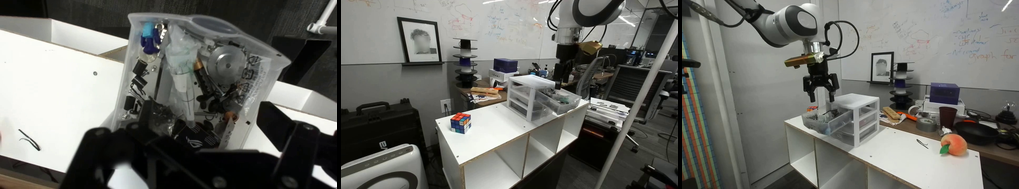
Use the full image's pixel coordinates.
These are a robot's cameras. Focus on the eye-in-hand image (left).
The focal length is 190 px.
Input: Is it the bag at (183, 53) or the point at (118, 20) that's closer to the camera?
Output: The bag at (183, 53).
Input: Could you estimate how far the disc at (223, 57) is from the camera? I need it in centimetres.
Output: 21.7 centimetres.
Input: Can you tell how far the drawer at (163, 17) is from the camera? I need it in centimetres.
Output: 18.5 centimetres.
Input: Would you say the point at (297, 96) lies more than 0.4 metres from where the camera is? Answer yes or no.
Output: Yes.
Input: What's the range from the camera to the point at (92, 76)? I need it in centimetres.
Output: 36.8 centimetres.
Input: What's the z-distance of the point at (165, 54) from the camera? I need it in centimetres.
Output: 21.5 centimetres.
